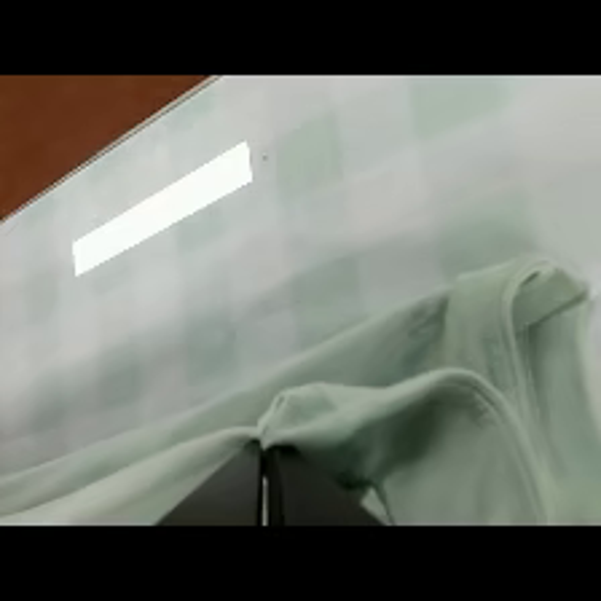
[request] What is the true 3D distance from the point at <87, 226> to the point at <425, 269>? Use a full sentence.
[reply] The real-world distance between the point at <87, 226> and the point at <425, 269> is approximately 252 mm.
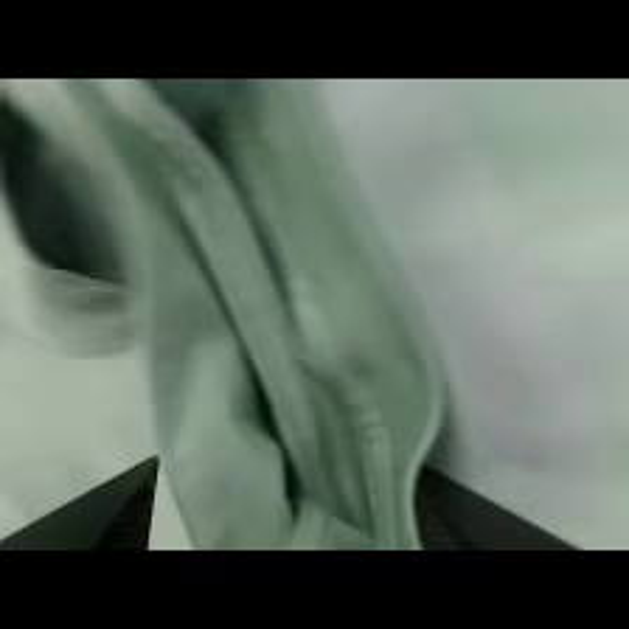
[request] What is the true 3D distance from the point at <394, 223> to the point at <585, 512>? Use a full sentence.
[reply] The real-world distance between the point at <394, 223> and the point at <585, 512> is approximately 81 mm.
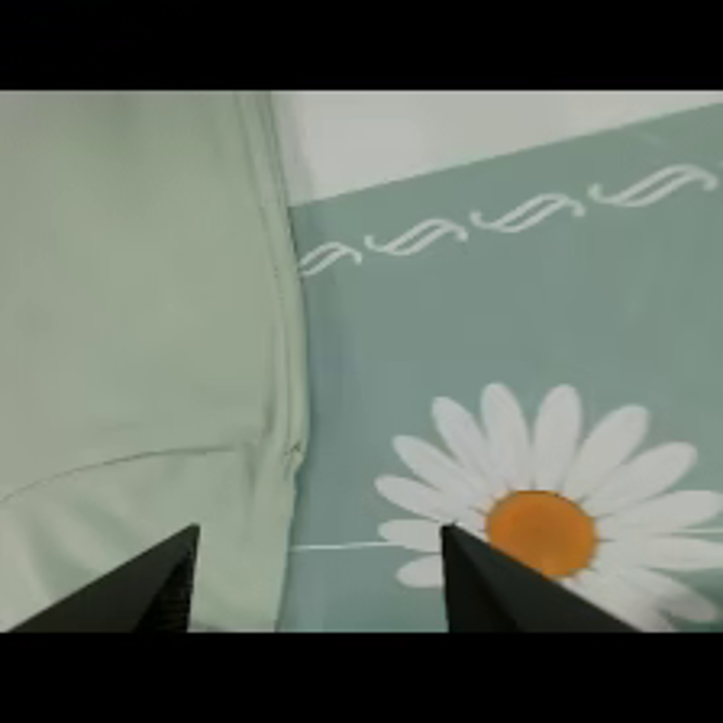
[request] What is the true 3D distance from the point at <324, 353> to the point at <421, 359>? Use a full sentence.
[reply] The real-world distance between the point at <324, 353> and the point at <421, 359> is approximately 37 mm.
